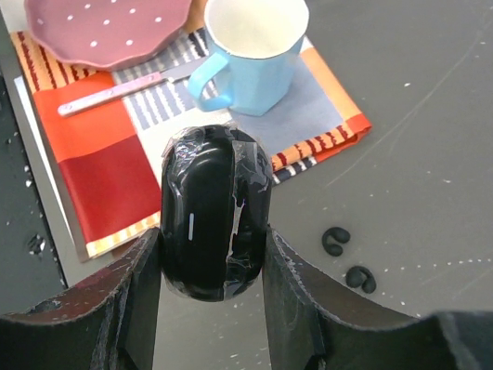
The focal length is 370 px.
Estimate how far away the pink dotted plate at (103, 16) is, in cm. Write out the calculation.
True size ≈ 18.2 cm
Edges: (27, 16), (187, 16)
Apparent size = 187 - 27 = 160 px
Depth = focal length · true size / apparent size = 370 · 18.2 / 160 = 42.1 cm
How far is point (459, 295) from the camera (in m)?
0.321
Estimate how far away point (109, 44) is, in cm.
40.7
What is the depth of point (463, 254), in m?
0.332
